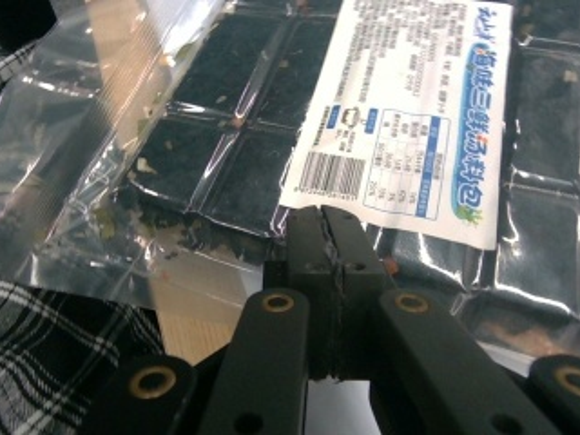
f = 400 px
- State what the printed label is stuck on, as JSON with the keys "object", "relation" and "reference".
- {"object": "printed label", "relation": "on", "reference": "clear plastic packaging"}
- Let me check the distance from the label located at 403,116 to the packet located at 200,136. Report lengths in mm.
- The vector from the label located at 403,116 to the packet located at 200,136 has a length of 71 mm.
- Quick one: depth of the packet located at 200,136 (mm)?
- The packet located at 200,136 lies at roughly 141 mm from the camera.
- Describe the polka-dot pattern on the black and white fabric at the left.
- The black and white fabric has a plaid pattern, not polka dots.
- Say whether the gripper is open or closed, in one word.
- Closed
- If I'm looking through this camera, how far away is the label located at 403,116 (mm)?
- Judging by eye, the label located at 403,116 is 131 mm from the camera.
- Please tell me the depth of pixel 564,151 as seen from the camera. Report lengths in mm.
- In camera coordinates, pixel 564,151 has a depth of 113 mm.
